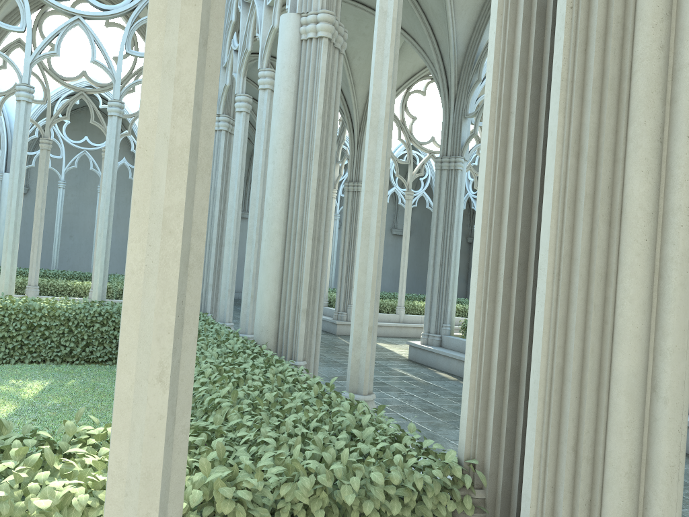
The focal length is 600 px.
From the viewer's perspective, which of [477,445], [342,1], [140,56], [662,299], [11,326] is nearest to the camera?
[662,299]

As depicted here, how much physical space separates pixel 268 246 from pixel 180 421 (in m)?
4.05

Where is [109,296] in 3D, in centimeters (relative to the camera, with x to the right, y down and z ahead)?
(-566, 92, 1437)

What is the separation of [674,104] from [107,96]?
2233 cm

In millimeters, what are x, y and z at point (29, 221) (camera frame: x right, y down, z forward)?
(-12827, -1492, 24280)

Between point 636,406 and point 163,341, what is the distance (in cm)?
157

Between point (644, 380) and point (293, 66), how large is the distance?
14.8 ft

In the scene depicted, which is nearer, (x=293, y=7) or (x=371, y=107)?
(x=371, y=107)

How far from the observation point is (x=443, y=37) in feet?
37.7

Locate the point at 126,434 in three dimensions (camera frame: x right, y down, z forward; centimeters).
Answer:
(-57, 46, 157)

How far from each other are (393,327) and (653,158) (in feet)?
47.1

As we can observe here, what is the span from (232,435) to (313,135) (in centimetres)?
349

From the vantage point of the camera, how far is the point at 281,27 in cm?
572

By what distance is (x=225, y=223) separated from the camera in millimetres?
10018

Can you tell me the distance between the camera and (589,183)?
2110 mm

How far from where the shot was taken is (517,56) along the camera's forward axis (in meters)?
2.50

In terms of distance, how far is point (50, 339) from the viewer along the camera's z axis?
814 cm

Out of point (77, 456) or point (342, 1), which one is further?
point (342, 1)

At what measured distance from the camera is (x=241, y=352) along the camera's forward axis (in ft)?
16.6

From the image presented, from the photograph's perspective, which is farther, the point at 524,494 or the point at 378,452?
the point at 378,452

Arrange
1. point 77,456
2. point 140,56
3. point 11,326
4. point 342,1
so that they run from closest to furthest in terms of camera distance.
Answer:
point 77,456 → point 11,326 → point 140,56 → point 342,1

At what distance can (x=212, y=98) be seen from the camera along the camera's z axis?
1661mm

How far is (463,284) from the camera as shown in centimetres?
3255
